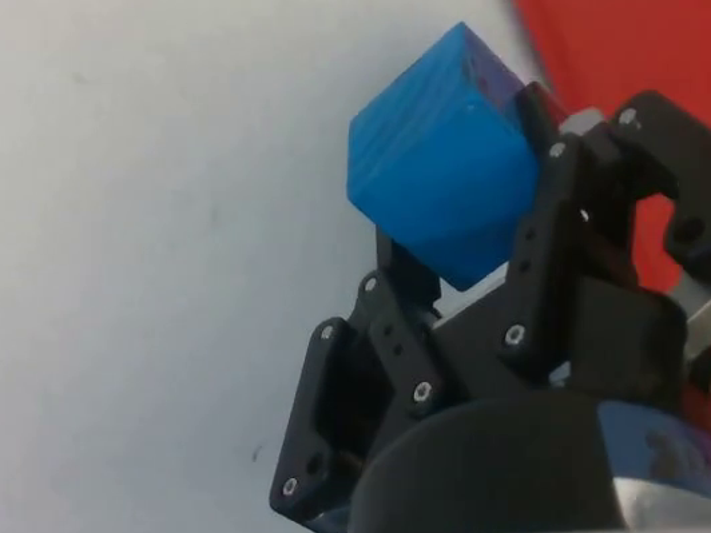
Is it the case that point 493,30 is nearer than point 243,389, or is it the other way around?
point 493,30

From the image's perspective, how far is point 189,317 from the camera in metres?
0.426

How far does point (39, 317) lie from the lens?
16.95 inches

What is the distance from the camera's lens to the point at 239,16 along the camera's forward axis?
32.5 centimetres

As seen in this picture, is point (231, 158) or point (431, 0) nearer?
point (431, 0)

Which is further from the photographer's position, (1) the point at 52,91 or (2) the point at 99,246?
(2) the point at 99,246

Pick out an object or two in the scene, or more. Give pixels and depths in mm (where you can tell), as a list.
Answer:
- red tray [652,24]: 315 mm
- large blue block [445,187]

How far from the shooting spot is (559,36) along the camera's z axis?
319mm

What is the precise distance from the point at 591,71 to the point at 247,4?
0.455ft

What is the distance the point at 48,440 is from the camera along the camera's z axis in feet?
1.620

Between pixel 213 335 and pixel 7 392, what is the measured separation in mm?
132

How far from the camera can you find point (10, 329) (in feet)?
1.434

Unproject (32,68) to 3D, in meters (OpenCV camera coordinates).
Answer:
(-0.134, -0.082, 0.343)

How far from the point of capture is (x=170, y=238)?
395 mm

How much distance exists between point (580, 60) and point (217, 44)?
0.146 metres

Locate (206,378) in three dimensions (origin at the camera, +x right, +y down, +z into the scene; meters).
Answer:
(-0.083, 0.063, 0.454)

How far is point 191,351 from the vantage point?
0.441 metres

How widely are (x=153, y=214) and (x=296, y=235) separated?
0.223 ft
